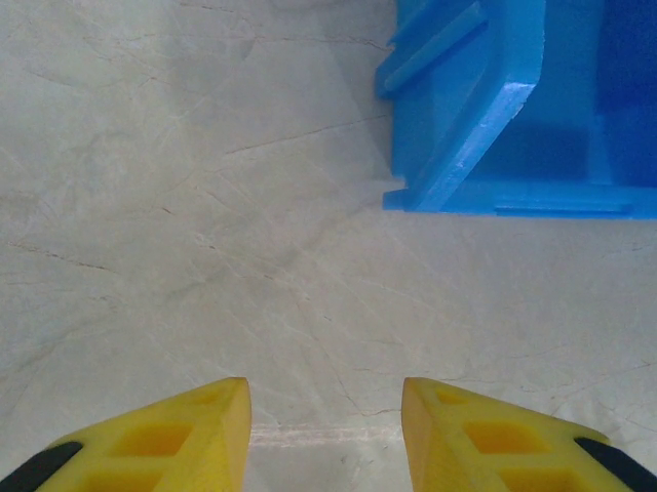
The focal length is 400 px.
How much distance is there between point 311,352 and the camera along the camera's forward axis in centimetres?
21.7

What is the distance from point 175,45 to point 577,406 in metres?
0.316

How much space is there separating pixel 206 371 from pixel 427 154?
15.0 centimetres

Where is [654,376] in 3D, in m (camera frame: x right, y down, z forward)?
(0.225, 0.088, 0.271)

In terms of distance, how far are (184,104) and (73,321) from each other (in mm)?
116

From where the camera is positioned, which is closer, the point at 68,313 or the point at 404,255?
the point at 68,313

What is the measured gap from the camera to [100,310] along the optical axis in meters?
0.192

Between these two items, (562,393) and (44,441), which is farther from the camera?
(562,393)

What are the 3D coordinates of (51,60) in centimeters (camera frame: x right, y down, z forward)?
(-12.2, -8.4, 17.9)

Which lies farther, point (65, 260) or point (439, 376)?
point (439, 376)

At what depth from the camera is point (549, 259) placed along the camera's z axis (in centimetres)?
24.5

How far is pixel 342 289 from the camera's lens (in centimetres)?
21.8

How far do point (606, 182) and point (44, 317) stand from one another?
30.9 cm

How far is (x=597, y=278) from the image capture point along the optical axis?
254 mm

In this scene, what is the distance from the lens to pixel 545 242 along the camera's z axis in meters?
0.243

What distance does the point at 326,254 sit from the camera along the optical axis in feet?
0.703

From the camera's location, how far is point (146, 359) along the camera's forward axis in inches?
7.81
